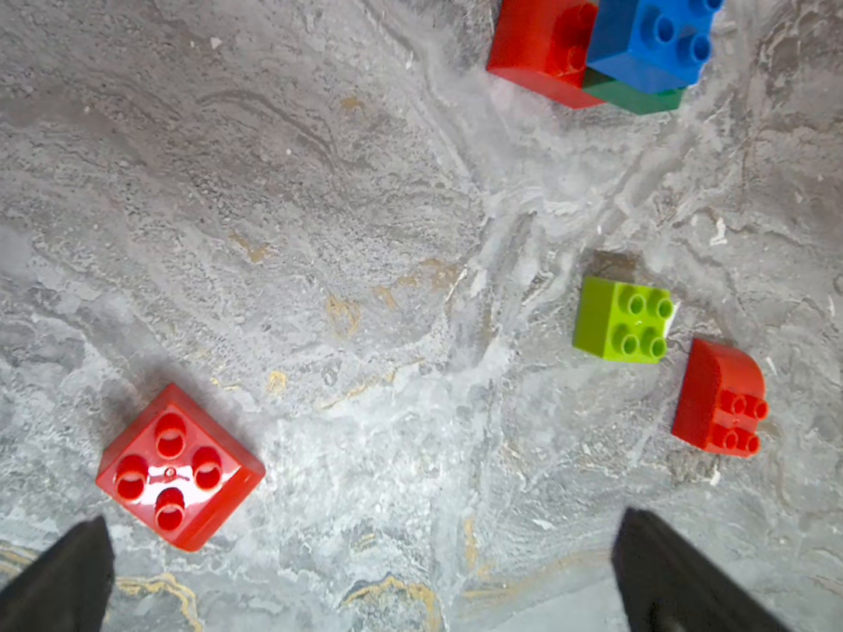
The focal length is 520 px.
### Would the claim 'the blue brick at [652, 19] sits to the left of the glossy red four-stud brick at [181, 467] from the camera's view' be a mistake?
yes

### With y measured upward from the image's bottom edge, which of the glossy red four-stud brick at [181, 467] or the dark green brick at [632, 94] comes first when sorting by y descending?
the dark green brick

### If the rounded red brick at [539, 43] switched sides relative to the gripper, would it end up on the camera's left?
yes

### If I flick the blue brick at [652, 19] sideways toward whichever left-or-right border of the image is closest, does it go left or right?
right

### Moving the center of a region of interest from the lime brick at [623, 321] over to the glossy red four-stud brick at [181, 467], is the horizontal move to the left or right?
left

